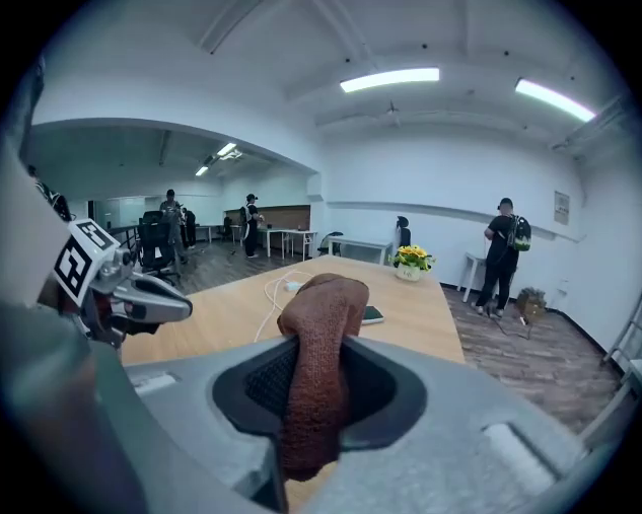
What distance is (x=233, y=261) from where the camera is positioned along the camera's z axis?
3.440 metres

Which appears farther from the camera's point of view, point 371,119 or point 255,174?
point 255,174

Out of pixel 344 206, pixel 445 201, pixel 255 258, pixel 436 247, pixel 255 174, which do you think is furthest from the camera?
pixel 255 174

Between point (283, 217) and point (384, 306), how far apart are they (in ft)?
13.933

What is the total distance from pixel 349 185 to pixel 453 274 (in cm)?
275.0

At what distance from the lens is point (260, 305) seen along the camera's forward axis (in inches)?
17.52

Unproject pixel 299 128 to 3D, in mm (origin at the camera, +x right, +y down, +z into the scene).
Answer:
(-409, -2435, 2380)

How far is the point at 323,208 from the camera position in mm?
3455

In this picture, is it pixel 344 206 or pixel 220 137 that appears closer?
pixel 220 137

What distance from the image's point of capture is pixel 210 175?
5146 mm

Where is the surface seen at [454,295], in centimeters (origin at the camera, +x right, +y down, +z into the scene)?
(227.7, 65.4, 205.8)

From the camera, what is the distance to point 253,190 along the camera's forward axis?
4.834 meters

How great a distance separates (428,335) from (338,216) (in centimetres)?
334.8

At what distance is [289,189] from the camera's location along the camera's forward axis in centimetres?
397.5

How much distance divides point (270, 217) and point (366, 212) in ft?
9.785

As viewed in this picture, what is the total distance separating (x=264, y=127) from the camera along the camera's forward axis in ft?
6.048

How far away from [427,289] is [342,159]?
329.3 cm

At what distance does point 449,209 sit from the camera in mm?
2174

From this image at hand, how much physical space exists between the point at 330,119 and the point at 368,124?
79.7 centimetres

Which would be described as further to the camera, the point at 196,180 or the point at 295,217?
the point at 196,180

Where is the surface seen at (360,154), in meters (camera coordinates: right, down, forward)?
(0.810, -2.122, 2.765)

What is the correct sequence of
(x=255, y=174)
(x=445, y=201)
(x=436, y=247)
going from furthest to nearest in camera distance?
(x=255, y=174) > (x=436, y=247) > (x=445, y=201)

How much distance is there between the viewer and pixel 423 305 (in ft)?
1.550
